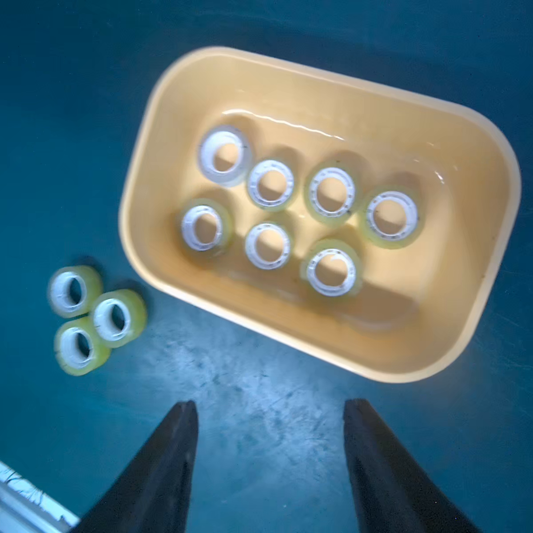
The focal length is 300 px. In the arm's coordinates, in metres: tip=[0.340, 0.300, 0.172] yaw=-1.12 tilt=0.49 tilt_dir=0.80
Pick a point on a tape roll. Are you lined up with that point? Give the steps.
Tape roll: at (69, 306)
Spot straight below the gripper: (290, 341)
Offset right in the image ≈ -0.214 m
Offset up in the image ≈ 0.007 m
Image right, in the arm's axes = (cos(yaw), sin(yaw)) = (cos(-1.12), sin(-1.12)) = (0.436, -0.900)
Image up, in the arm's axes = (-sin(yaw), cos(yaw)) = (0.900, 0.436)
Move = offset right × image right + offset up × image up = -0.214 × (0.436, -0.900) + 0.007 × (0.900, 0.436) = (-0.087, 0.196) m
Goal = tip + move = (0.340, 0.300) + (-0.087, 0.196) = (0.253, 0.496) m
Length of the move = √((-0.087)² + 0.196²) = 0.214 m
Lined up (within 0.02 m)? 0.214 ≥ 0.02, so no
